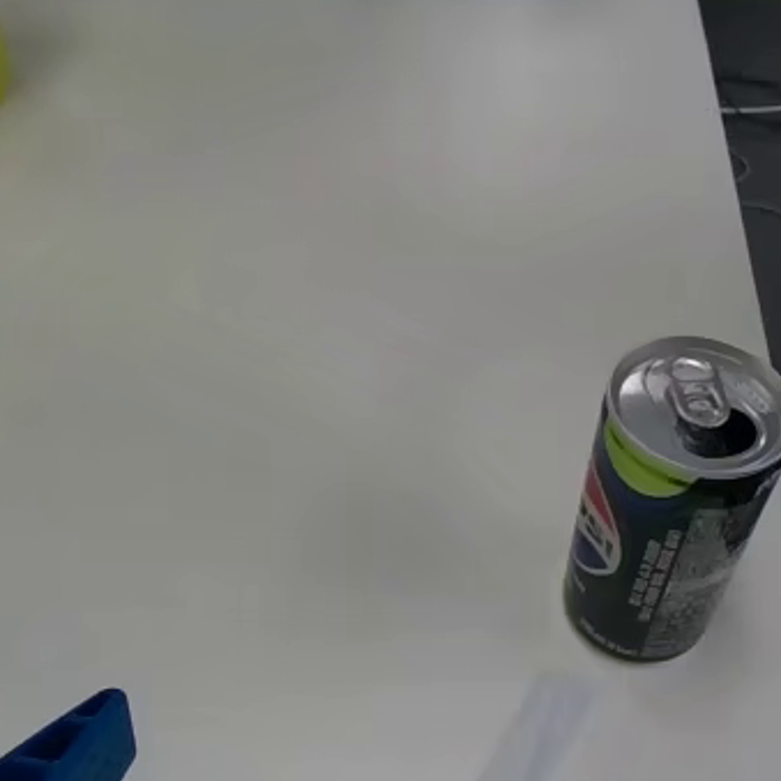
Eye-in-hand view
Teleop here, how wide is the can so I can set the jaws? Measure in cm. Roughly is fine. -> Around 5 cm
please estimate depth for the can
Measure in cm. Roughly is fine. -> Around 23 cm
